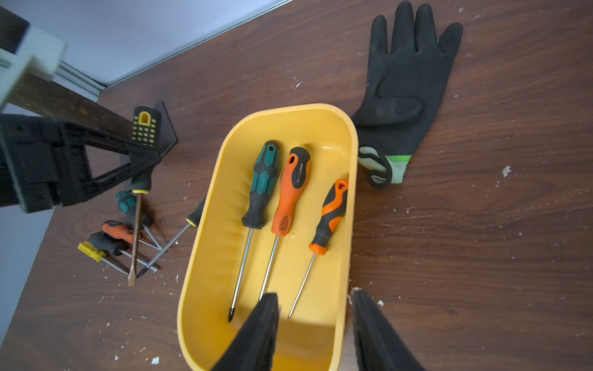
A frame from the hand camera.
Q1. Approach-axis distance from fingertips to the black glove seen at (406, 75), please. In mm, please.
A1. Approx. 215 mm

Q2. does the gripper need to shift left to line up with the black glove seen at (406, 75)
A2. No

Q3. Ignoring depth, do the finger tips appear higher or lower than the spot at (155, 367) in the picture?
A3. Higher

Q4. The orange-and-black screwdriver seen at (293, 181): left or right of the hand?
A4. Left

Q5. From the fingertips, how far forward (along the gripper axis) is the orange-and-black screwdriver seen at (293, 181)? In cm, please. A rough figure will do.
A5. Approx. 16 cm

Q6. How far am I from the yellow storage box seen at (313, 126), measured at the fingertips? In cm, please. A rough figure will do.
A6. Approx. 19 cm

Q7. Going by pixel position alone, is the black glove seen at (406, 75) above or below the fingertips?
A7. Above

